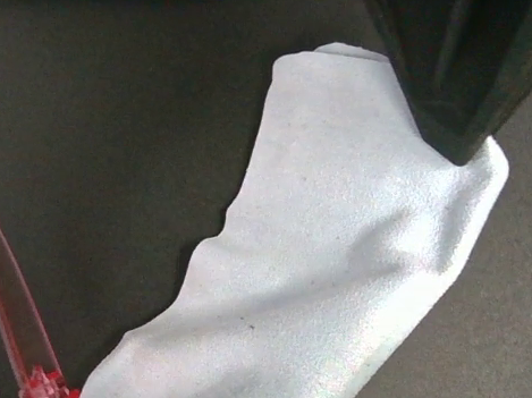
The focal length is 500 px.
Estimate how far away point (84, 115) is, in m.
0.170
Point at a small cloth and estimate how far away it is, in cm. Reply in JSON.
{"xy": [327, 268], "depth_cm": 12.9}
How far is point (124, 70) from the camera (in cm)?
16.9
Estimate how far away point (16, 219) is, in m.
0.170
